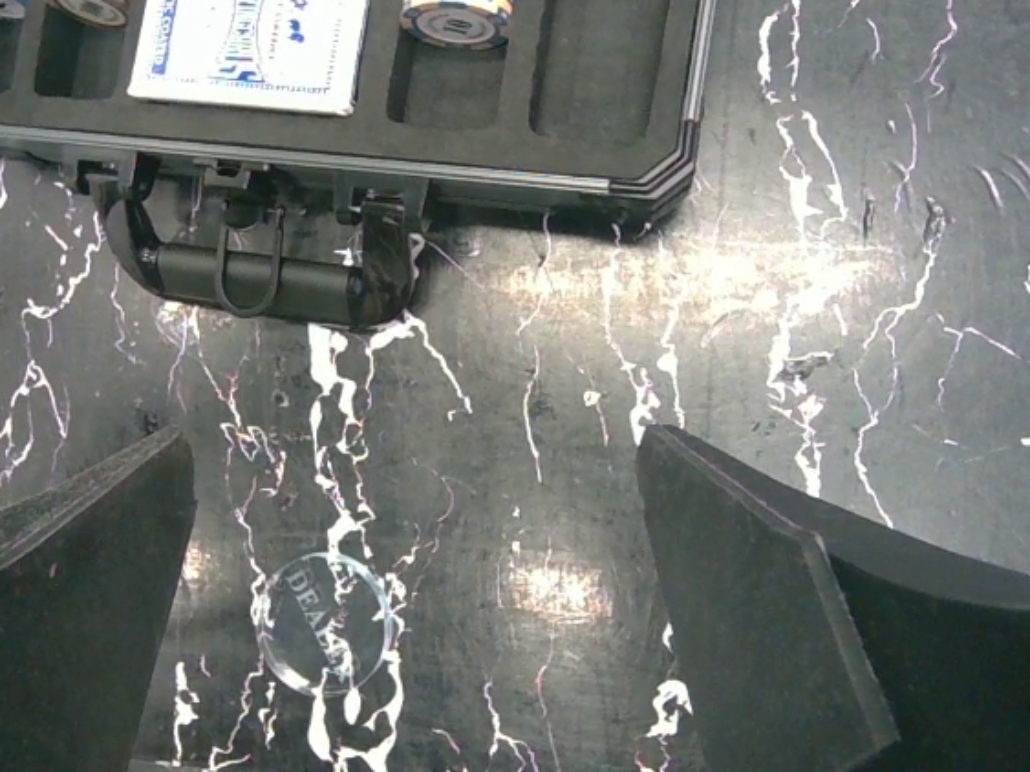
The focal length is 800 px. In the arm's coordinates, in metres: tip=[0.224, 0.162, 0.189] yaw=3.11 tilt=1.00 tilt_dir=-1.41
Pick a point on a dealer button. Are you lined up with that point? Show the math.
Dealer button: at (328, 622)
Where the gripper would land if lowered straight down: (527, 428)
Error right in the picture ≈ -0.084 m
Error up in the picture ≈ -0.080 m
Picture right, in the arm's axes = (cos(yaw), sin(yaw)) = (cos(3.11), sin(3.11)) = (-1.000, 0.032)
Picture up, in the arm's axes = (-sin(yaw), cos(yaw)) = (-0.032, -1.000)
Move = error right * picture right + error up * picture up = -0.084 * (-1.000, 0.032) + (-0.080) * (-0.032, -1.000) = (0.087, 0.077) m
Goal = tip + move = (0.224, 0.162) + (0.087, 0.077) = (0.311, 0.239) m
Distance to move = sqrt(0.087^2 + 0.077^2) = 0.116 m
Lined up (within 0.02 m)? 0.116 >= 0.02, so no
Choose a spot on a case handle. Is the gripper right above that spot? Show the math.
Case handle: at (264, 278)
Where the gripper would land if lowered straight down: (527, 428)
Error right in the picture ≈ -0.103 m
Error up in the picture ≈ 0.061 m
Picture right, in the arm's axes = (cos(yaw), sin(yaw)) = (cos(3.11), sin(3.11)) = (-1.000, 0.032)
Picture up, in the arm's axes = (-sin(yaw), cos(yaw)) = (-0.032, -1.000)
Move = error right * picture right + error up * picture up = -0.103 * (-1.000, 0.032) + 0.061 * (-0.032, -1.000) = (0.101, -0.064) m
Goal = tip + move = (0.224, 0.162) + (0.101, -0.064) = (0.325, 0.098) m
Distance to move = sqrt(0.101^2 + (-0.064)^2) = 0.120 m
Lined up (within 0.02 m)? 0.120 >= 0.02, so no
